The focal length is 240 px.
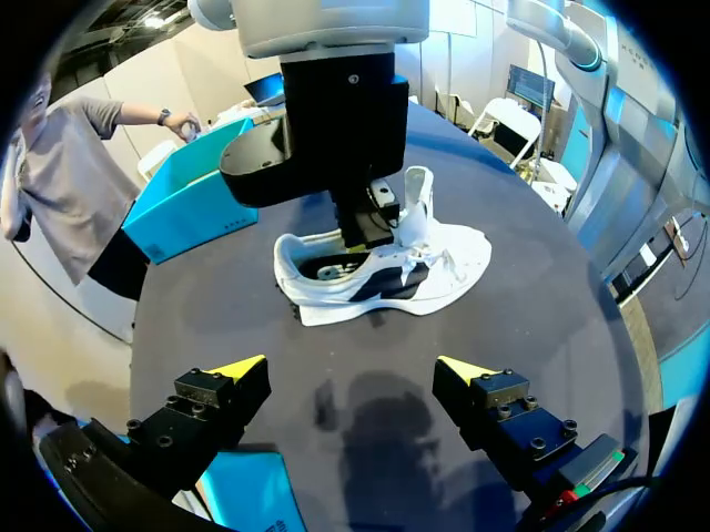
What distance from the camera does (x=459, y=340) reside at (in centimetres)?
27.2

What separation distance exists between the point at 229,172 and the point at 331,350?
239 millimetres

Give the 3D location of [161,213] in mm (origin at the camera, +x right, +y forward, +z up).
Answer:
(-373, 334, 113)

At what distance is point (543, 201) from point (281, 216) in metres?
0.597

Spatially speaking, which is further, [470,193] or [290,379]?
[470,193]

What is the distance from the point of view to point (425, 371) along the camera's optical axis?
25.7 centimetres

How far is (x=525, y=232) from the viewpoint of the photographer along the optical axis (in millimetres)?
357

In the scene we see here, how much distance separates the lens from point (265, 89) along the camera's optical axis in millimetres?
1329

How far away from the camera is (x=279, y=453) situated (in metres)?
0.211

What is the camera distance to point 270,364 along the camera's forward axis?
0.926 ft

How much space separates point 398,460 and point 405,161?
1.896ft

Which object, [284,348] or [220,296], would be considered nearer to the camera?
[284,348]

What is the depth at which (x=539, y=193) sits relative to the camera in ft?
3.966

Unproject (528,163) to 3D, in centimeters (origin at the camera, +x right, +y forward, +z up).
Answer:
(187.3, 178.5, 115.1)

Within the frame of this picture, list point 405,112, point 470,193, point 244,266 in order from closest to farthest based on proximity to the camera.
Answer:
1. point 405,112
2. point 244,266
3. point 470,193

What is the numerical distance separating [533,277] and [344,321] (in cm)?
31.3

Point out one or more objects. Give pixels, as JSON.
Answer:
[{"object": "shoe", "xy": [382, 266]}]

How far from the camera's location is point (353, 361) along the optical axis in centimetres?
27.6
